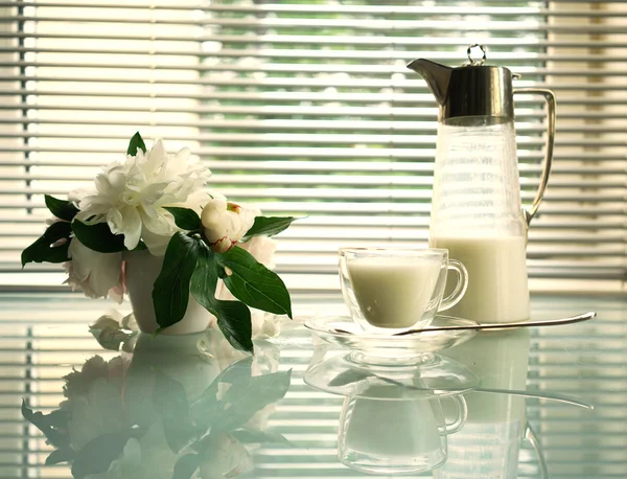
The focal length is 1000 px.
Which is closer: the glass saucer at <391, 342>, the glass pitcher at <482, 185>?

The glass saucer

How long is the glass cup at <397, 287> please, in centimetres?

10.6 centimeters

How long is the white ceramic vase physically, in centimetres?

9.5 centimeters

